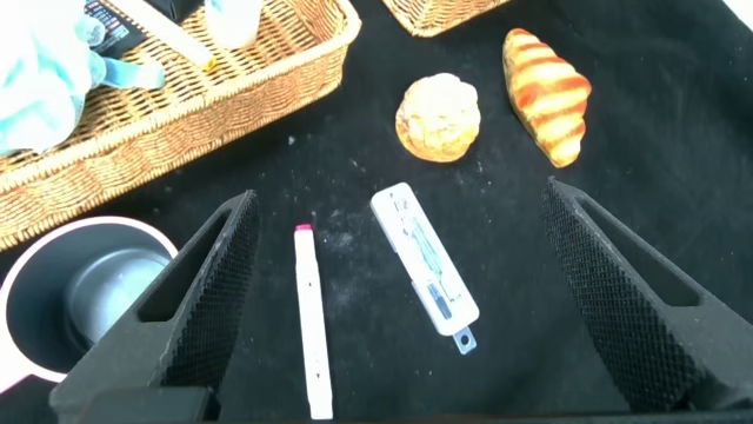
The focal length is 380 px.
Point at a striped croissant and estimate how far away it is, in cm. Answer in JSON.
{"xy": [547, 88], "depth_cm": 36.5}
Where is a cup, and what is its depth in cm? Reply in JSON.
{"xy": [85, 271], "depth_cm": 24.5}
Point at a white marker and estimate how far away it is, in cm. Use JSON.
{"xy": [307, 269], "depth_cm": 27.7}
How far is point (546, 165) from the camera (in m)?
0.385
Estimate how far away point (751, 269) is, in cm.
41.3
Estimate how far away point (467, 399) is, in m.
0.288
